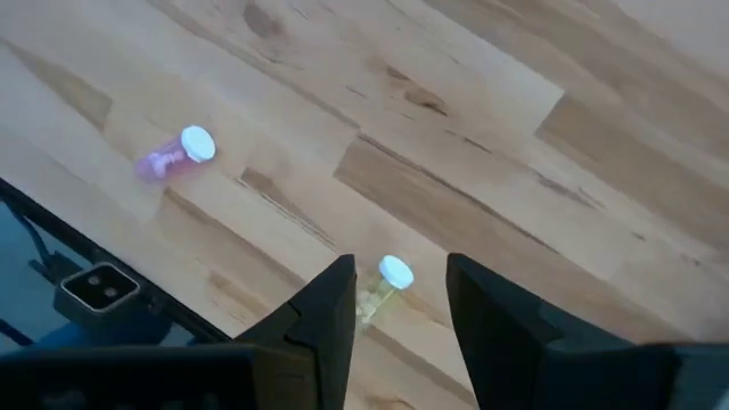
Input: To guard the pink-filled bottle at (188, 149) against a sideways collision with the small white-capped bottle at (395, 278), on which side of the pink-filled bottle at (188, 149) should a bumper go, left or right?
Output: right
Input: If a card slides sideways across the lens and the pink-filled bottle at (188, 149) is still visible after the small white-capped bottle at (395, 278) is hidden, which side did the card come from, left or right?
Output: right
